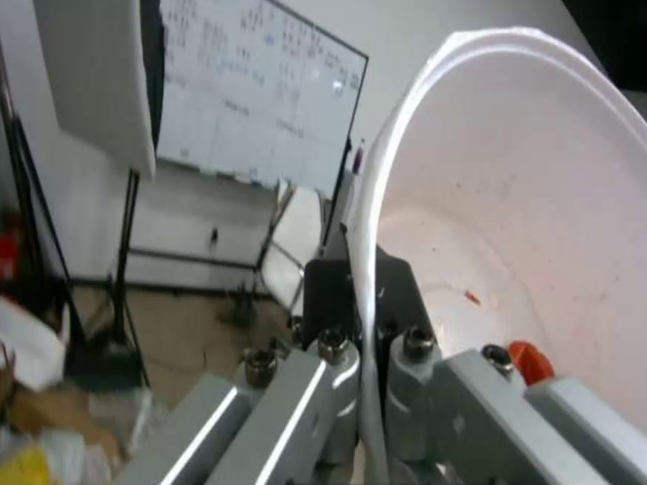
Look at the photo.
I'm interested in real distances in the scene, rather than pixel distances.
| distance from point (x=212, y=245) to point (x=326, y=214) | 1.05 metres |
| point (x=10, y=251) z distance from camera | 1.93 metres |
| point (x=63, y=322) vs point (x=206, y=91) closest | point (x=63, y=322) |
| 3D distance between point (x=235, y=94) and point (x=636, y=263) | 2.57 metres |
| which nearer point (x=326, y=214) or point (x=636, y=263) | point (x=636, y=263) |
